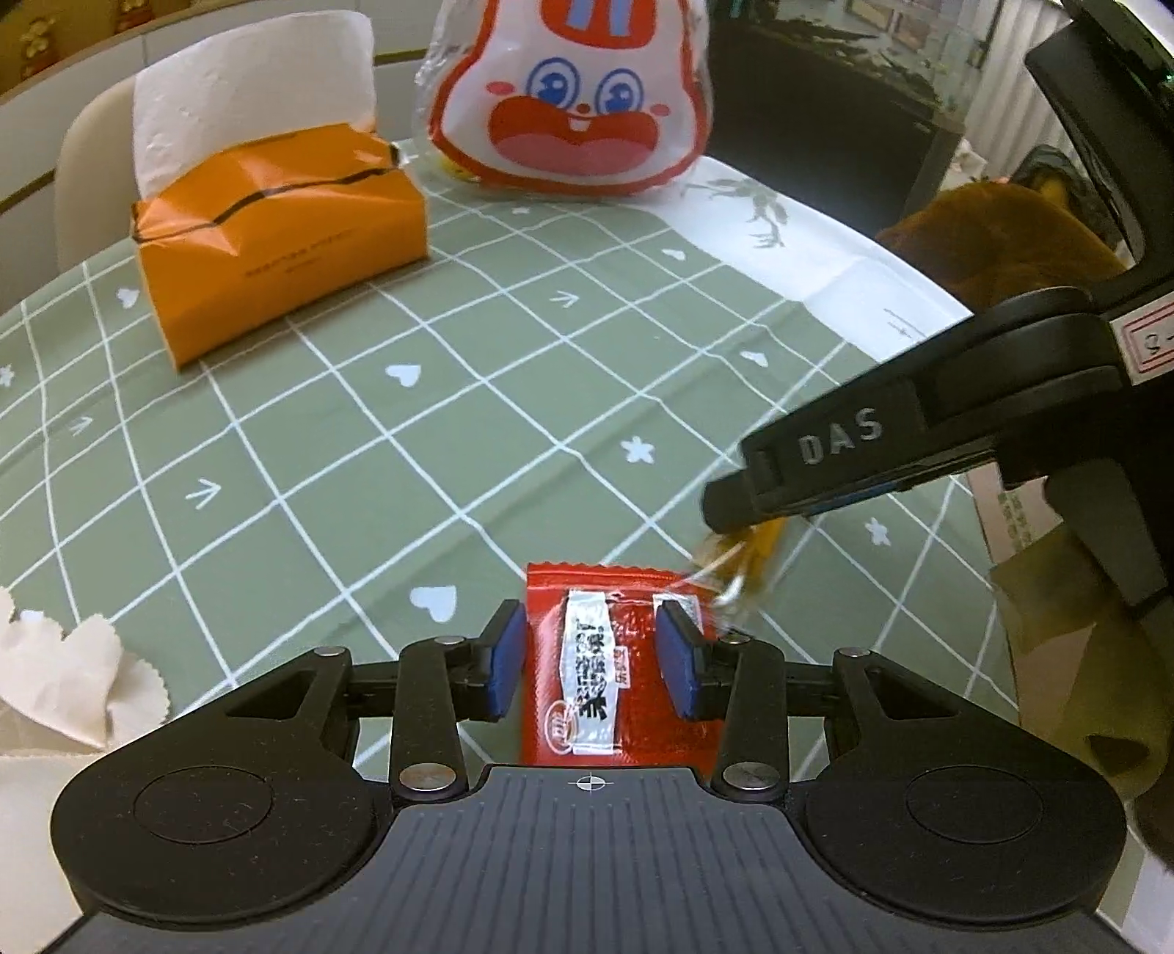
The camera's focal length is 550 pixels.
How wide should I open the fingers to get around the white label? Use a full sentence.
=> To fit around the white label, the fingers should spread 1.4 centimetres.
Camera distance of the white label? Use a full sentence.
=> From the lens, the white label is about 13.5 centimetres away.
How far is the puffy red-and-white rabbit-face bag from where the picture was taken? Use a full sentence.
=> Looking through the camera, the puffy red-and-white rabbit-face bag is about 30.2 centimetres away.
